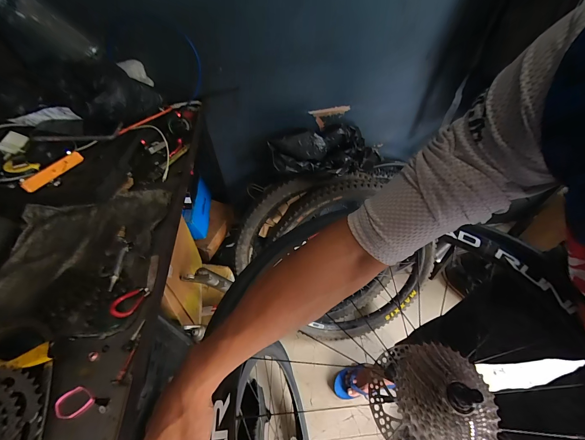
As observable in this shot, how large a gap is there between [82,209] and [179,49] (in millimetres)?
487

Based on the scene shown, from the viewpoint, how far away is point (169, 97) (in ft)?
3.02

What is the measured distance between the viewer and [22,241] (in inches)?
19.05

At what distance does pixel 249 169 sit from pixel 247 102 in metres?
0.27

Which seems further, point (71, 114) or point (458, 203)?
point (71, 114)

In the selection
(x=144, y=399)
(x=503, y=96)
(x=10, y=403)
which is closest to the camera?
(x=503, y=96)

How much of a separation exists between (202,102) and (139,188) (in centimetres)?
37.1

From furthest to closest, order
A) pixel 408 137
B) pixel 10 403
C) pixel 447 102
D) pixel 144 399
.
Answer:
1. pixel 408 137
2. pixel 447 102
3. pixel 144 399
4. pixel 10 403

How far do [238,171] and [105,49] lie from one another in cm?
51.6

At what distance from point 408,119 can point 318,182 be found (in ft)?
1.27

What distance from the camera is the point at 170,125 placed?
0.66 metres

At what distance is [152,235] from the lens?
0.47 m

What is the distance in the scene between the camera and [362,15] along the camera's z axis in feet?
2.29

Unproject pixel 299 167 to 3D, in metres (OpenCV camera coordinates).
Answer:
(0.020, -0.164, 0.837)

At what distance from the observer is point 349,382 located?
102.6cm

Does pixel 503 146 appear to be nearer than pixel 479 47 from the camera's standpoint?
Yes

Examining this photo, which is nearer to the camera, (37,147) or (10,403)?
(10,403)

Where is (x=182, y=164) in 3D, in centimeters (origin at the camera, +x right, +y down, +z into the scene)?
(-26.1, -13.1, 62.9)

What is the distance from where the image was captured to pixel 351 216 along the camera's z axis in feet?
0.99

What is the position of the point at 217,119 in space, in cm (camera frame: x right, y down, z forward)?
(-24.7, -33.3, 87.9)

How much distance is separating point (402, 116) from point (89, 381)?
3.366 feet

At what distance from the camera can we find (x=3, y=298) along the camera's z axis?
0.41 m

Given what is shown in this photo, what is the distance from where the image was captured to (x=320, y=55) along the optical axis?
0.78 m
